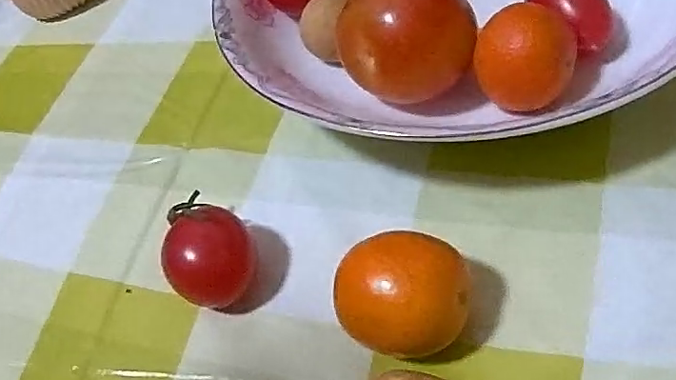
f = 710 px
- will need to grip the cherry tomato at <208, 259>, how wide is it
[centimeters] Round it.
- Roughly 3 cm.
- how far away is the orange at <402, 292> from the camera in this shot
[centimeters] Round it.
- Close to 17 cm.
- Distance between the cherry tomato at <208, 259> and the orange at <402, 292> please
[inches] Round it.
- Straight line: 2 in.
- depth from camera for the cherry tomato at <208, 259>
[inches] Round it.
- Its depth is about 8 in.
